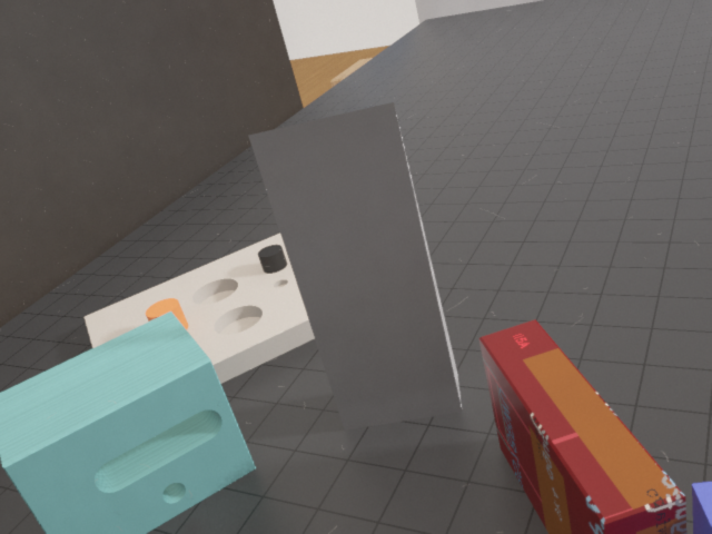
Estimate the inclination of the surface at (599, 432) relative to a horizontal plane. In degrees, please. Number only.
0

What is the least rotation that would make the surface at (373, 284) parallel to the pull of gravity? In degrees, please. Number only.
0

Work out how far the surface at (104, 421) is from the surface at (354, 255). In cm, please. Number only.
11.2

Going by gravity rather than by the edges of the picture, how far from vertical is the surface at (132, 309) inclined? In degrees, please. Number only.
90

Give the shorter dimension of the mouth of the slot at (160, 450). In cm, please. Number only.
1.4

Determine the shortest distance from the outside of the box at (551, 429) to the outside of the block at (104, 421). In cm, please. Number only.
10.4

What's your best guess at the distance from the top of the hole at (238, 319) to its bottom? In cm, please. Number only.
0.8

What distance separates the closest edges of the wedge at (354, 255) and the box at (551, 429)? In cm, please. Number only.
2.9

